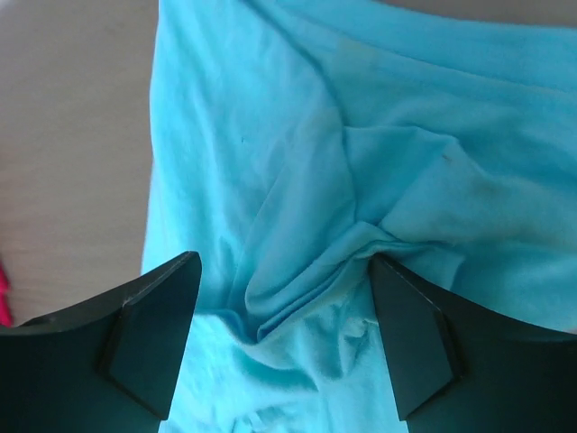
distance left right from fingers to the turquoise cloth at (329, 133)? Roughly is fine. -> Approximately 17 mm right.
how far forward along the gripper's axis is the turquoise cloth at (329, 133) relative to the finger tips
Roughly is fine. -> Close to 24 mm.
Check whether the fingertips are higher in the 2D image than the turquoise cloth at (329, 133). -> No.
